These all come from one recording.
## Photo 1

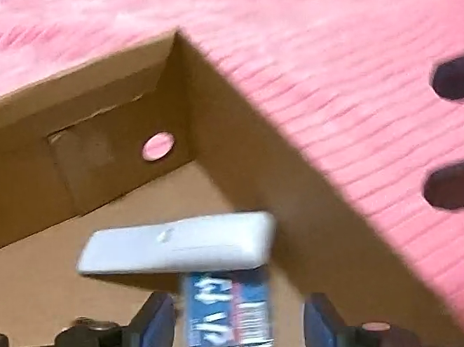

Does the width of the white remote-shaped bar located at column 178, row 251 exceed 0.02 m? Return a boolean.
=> True
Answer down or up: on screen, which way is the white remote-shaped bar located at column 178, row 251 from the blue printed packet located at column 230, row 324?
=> Up.
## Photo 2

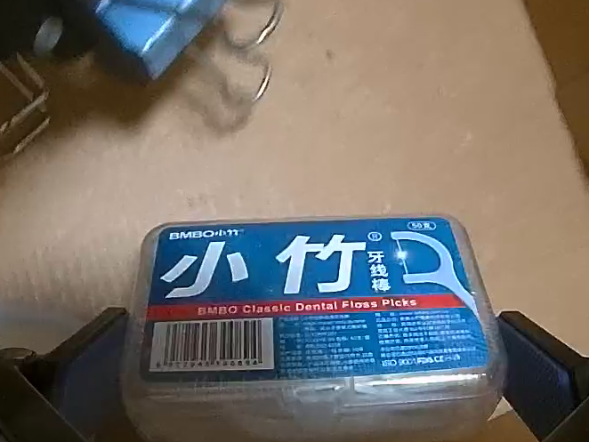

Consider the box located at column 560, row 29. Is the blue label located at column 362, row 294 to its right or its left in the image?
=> Left.
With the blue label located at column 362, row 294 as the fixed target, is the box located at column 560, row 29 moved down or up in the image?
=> Down.
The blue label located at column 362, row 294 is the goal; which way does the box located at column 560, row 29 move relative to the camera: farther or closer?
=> Closer.
